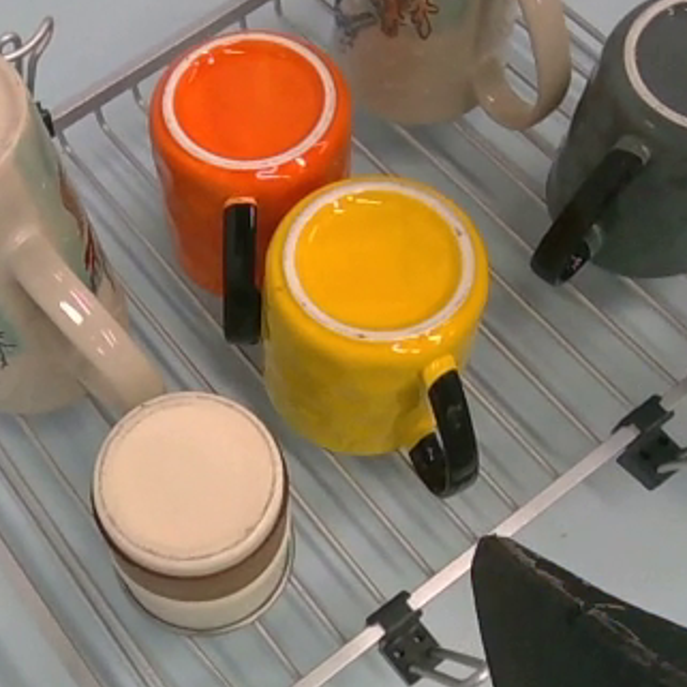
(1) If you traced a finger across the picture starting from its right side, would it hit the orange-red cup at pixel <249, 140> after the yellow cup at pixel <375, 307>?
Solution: yes
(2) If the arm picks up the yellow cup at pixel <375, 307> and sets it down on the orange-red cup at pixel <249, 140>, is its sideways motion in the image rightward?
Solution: no
